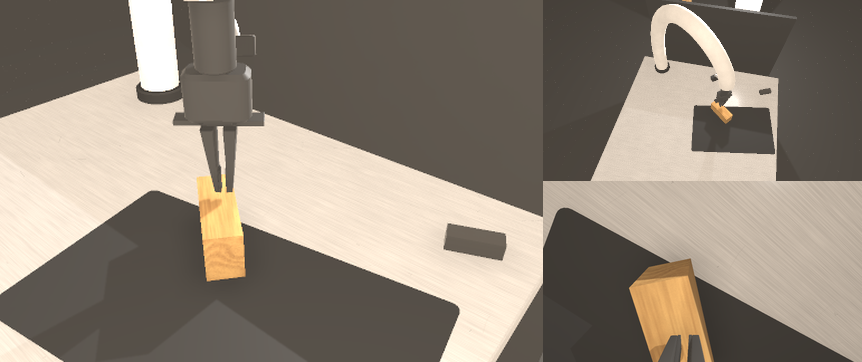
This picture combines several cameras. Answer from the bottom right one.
### What's the distance between the block at (671, 310) and the spot at (767, 201) in cm? Leave out the unit.
12.7

### Looking at this photo, would you say the spot at (667, 201) is nearer to the camera than the block at (671, 310)?
no

### Can you measure the spot at (653, 342) to the spot at (712, 210) in cm? Leave out the unit.
12.2

### Would the spot at (767, 201) be farther from the viewpoint than the spot at (653, 342)?
yes

### What's the depth of the spot at (712, 210) in this frame in cm? Leave out the unit.
18.0

### Work out how far the spot at (676, 218) is from the camera's viewpoint. (Unit: cm) Leave out the unit.
18.1

